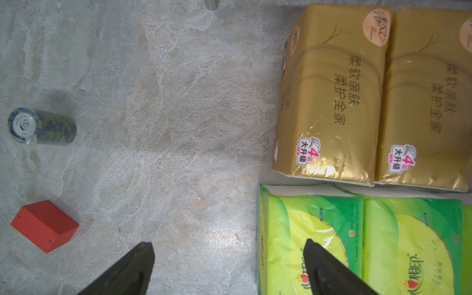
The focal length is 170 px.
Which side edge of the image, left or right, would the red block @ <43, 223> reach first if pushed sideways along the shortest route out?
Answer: left
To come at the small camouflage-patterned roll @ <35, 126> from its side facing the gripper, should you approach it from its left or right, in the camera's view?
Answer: right
